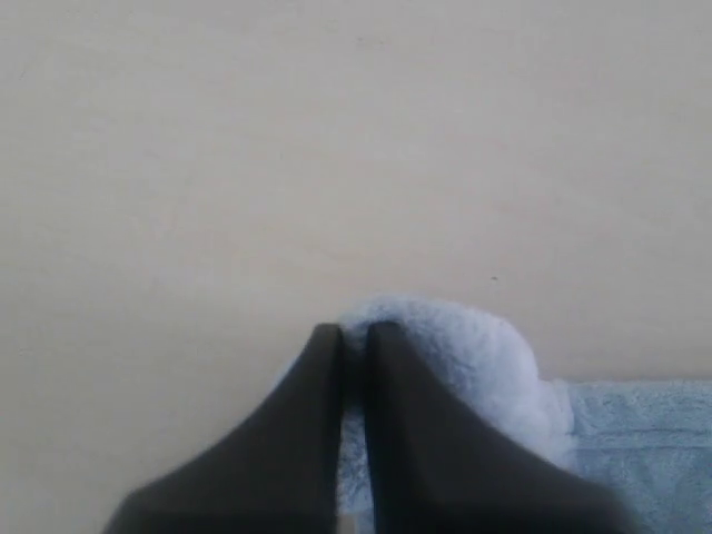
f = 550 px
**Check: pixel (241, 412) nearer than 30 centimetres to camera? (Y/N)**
Y

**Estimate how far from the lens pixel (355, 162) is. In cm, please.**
24.1 centimetres

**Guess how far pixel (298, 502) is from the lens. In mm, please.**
53 millimetres

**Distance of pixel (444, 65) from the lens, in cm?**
25.5 centimetres

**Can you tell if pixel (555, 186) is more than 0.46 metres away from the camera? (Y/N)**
N

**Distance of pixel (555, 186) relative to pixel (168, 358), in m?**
0.179 metres

